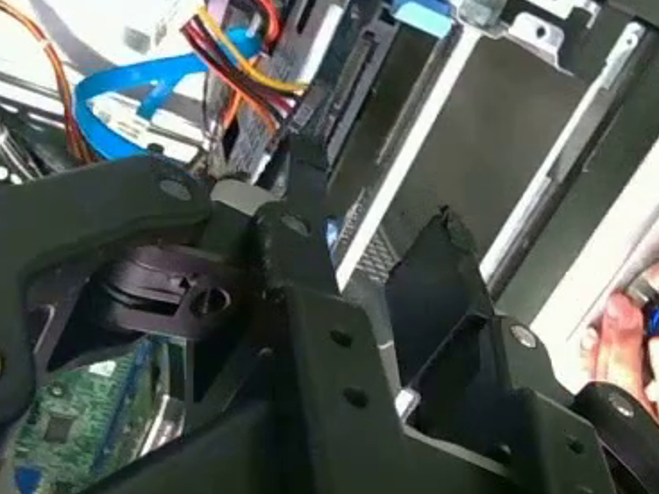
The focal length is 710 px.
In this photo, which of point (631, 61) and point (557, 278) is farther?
point (557, 278)

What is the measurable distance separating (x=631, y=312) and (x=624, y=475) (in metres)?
0.39

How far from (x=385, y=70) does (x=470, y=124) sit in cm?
10.9

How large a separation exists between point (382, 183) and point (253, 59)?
80 mm

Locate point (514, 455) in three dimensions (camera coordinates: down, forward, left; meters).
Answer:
(0.028, 0.094, -0.025)

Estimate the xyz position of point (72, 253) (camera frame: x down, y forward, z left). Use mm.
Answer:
(1, 87, 32)

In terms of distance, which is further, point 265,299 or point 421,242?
point 421,242

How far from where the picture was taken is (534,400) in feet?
0.33

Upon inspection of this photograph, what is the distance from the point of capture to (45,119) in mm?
343

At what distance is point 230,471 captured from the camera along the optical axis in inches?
2.85

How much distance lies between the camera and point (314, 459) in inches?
2.74

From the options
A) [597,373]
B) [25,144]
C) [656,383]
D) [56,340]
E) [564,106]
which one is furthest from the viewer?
[597,373]

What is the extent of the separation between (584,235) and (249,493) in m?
0.19

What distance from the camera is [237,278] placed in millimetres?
115

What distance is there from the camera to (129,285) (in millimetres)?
110

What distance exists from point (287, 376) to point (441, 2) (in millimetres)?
151

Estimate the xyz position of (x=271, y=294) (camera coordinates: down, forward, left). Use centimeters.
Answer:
(0.7, 10.0, 0.8)

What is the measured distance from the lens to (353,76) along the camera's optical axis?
0.21 meters

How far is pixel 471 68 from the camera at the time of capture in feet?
1.07

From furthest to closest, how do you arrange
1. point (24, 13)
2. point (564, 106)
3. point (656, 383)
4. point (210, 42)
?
point (656, 383) → point (24, 13) → point (564, 106) → point (210, 42)

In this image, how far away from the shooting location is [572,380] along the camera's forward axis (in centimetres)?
51.5

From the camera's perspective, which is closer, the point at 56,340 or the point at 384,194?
the point at 56,340
